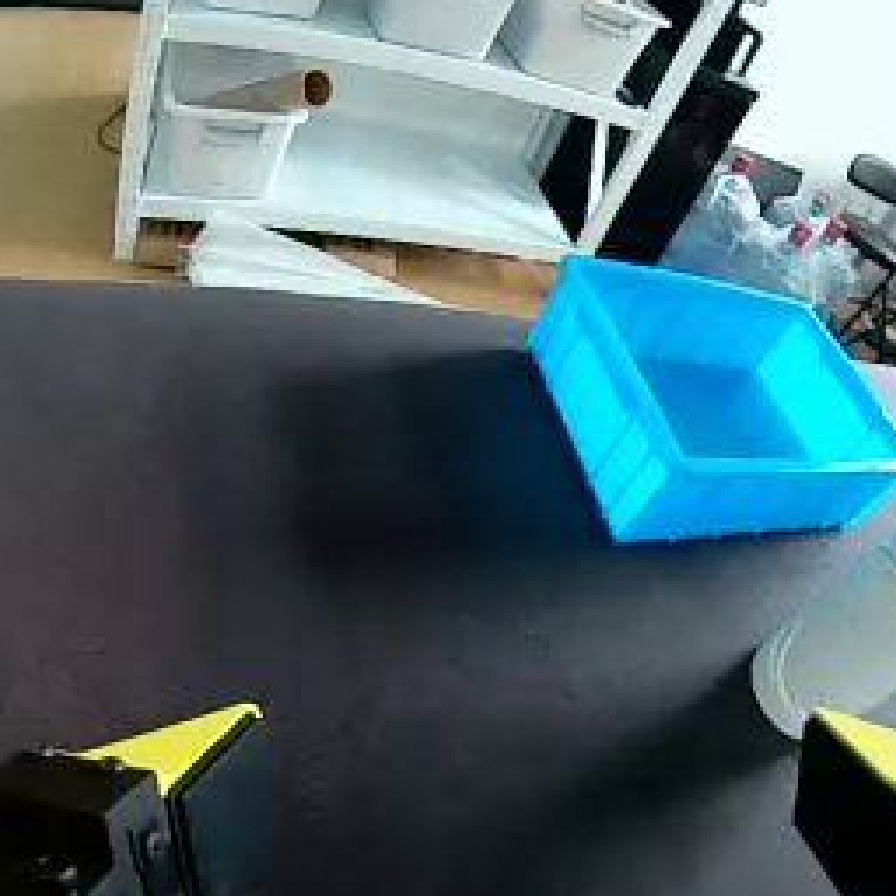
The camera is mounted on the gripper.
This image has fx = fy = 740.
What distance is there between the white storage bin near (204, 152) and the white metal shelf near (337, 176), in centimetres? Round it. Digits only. 36
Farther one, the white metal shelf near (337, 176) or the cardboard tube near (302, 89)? white metal shelf
